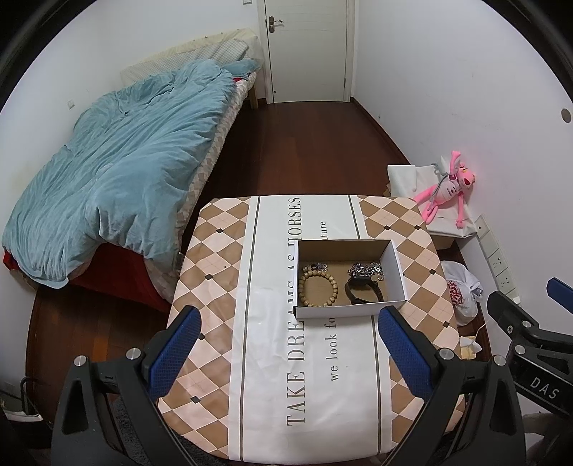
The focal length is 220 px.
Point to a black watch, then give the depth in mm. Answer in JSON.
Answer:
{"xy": [362, 291], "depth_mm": 387}

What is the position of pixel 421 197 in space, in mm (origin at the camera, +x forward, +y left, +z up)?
(840, -599, 206)

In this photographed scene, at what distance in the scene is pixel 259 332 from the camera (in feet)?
1.167

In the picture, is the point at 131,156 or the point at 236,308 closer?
the point at 236,308

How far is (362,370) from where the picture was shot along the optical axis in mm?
306

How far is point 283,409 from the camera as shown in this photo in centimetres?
27.7

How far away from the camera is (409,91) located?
976 mm

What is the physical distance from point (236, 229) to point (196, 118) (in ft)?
1.647

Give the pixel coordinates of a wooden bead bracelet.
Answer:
(318, 287)

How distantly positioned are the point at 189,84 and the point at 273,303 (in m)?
1.364

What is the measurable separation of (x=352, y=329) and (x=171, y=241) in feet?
1.374

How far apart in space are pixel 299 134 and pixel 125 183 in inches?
58.18

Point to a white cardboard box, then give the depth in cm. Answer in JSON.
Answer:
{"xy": [333, 311], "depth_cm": 32.6}

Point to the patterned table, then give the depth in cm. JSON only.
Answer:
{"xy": [215, 258], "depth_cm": 44.5}

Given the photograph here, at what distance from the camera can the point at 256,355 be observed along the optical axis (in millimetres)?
332

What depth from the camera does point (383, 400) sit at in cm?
27.0

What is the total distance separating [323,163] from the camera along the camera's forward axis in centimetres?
134.7

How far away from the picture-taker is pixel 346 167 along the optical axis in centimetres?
132.2

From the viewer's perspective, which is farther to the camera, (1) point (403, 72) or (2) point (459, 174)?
(1) point (403, 72)

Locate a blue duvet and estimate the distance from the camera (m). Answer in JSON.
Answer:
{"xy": [118, 172], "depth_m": 0.394}

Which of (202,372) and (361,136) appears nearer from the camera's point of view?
(202,372)

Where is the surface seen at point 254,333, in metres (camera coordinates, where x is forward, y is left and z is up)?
(0.354, 0.058, -0.154)
